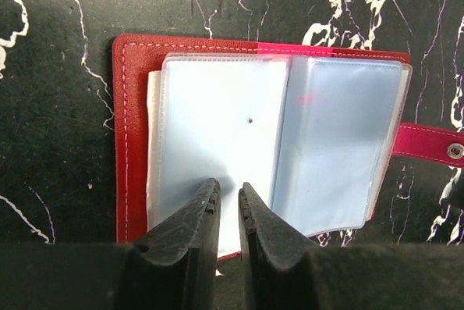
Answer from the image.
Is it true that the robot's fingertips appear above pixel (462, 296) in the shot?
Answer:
Yes.
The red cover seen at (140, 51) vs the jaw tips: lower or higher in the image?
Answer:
In the image, the red cover seen at (140, 51) appears higher than the jaw tips.
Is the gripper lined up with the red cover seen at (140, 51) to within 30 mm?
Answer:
No.
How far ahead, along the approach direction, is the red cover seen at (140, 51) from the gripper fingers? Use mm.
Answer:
Still 20 mm.
